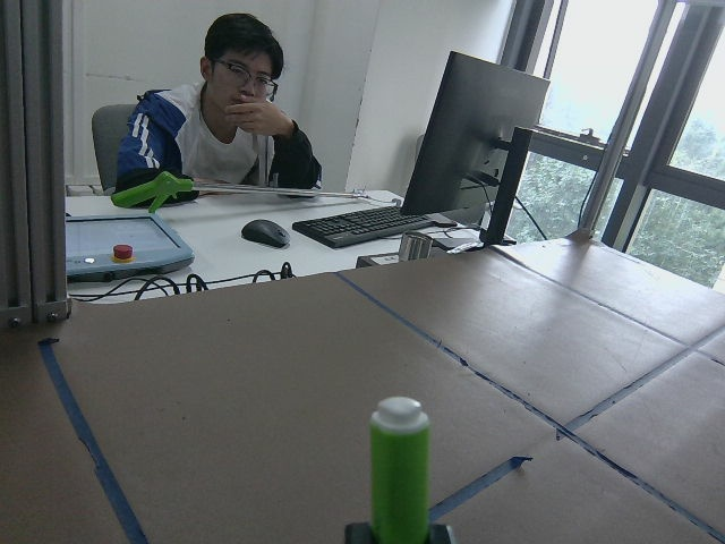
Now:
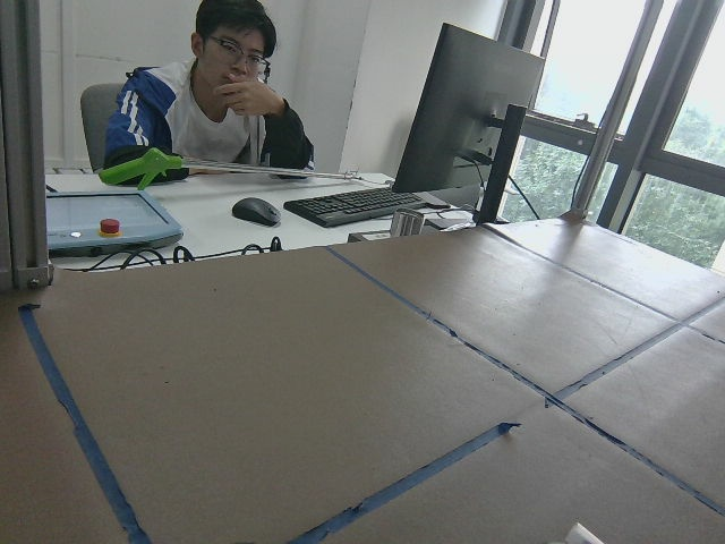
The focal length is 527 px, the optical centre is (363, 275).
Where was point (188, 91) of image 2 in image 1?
[198, 113]
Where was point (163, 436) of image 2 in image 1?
[182, 475]
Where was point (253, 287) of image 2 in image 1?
[265, 316]
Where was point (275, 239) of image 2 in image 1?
[286, 265]
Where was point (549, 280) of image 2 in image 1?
[558, 304]
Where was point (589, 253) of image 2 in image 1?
[597, 275]
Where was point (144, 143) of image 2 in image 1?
[155, 165]
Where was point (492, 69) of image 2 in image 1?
[498, 93]
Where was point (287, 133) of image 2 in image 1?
[295, 153]
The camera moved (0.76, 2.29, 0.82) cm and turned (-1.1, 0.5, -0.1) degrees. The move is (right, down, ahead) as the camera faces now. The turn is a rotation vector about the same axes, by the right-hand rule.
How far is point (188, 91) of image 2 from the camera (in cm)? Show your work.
In image 1: (198, 113)
Lens distortion: small
Corrected for the turn = (198, 113) rotated by (1.1, -0.5, 0.1) degrees = (192, 101)
Parallax in y = 101 - 91 = 10 px
Pixels from centre = 101 - 275 = -174 px
Depth = (focal length · move down - pixels from centre · move ahead) / parallax = (527 · 2.29 - (-174) · 0.82) / 10 = (1206.83 - (-142.68)) / 10 = 1349.51 / 10 = 135.0 cm
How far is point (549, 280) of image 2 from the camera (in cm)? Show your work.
In image 1: (558, 304)
Lens distortion: small
Corrected for the turn = (558, 304) rotated by (1.1, -0.5, 0.1) degrees = (553, 294)
Parallax in y = 294 - 280 = 14 px
Pixels from centre = 294 - 275 = 19 px
Depth = (focal length · move down - pixels from centre · move ahead) / parallax = (527 · 2.29 - 19 · 0.82) / 14 = (1206.83 - 15.58) / 14 = 1191.25 / 14 = 85.1 cm
